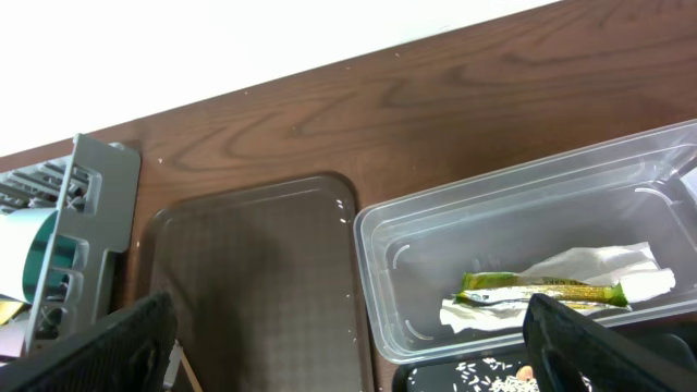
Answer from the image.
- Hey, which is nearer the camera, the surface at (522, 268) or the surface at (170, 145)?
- The surface at (522, 268).
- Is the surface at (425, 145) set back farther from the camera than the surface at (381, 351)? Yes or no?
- Yes.
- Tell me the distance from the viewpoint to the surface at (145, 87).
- About 53.1 cm.
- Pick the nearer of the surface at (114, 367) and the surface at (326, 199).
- The surface at (114, 367).
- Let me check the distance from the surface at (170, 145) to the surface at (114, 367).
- About 53.9 cm.
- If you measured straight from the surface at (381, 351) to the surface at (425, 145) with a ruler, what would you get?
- About 24.1 cm.
